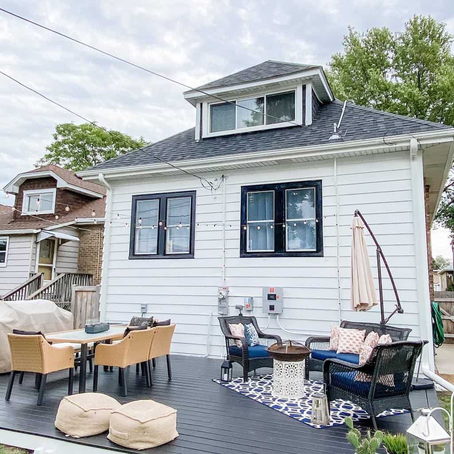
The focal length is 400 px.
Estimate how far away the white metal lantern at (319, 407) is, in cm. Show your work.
Edges: (320, 393), (320, 425)
Real span ~ 31.7 cm
Span in pixels = 425 - 393 = 32 px
Distance from the camera = focal length * real span / span in pixels = 400 * 31.7 / 32 = 396.2 cm
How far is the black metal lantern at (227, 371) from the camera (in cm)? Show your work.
Edges: (228, 359), (227, 382)
Real span ~ 31.3 cm
Span in pixels = sqrt((228 - 227)**2 + (382 - 359)**2) = 23 px
Distance from the camera = focal length * real span / span in pixels = 400 * 31.3 / 23 = 544.3 cm
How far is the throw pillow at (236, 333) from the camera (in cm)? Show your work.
Edges: (239, 323), (240, 347)
Real span ~ 36.9 cm
Span in pixels = sqrt((240 - 239)**2 + (347 - 323)**2) = 24 px
Distance from the camera = focal length * real span / span in pixels = 400 * 36.9 / 24 = 615.0 cm
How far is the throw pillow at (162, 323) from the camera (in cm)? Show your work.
Edges: (152, 323), (171, 322)
Real span ~ 26.9 cm
Span in pixels = sqrt((171 - 152)**2 + (323 - 322)**2) = 19 px
Distance from the camera = focal length * real span / span in pixels = 400 * 26.9 / 19 = 566.3 cm
